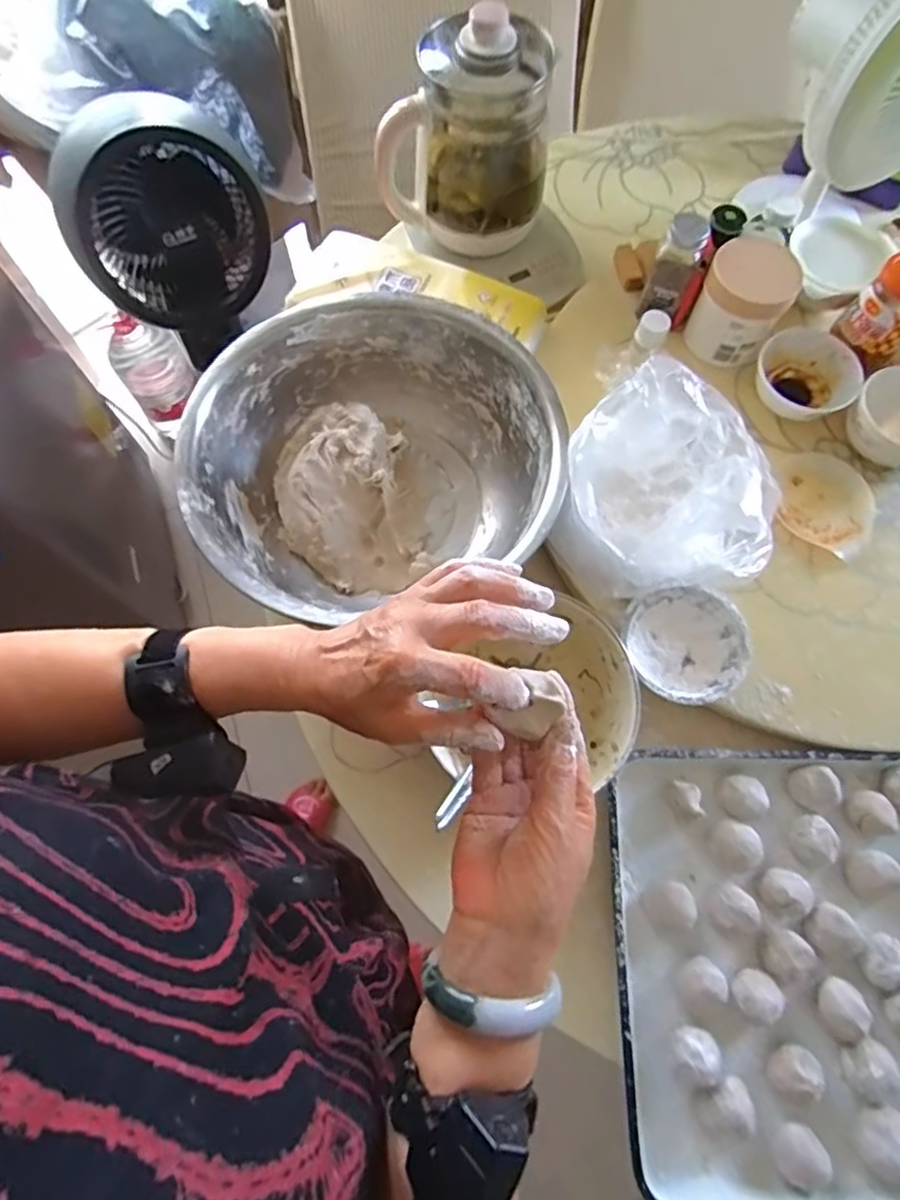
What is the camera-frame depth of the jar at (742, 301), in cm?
73.4
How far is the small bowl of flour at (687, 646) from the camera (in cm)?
62.0
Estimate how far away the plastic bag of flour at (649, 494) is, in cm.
61.6
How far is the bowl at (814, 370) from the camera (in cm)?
72.8
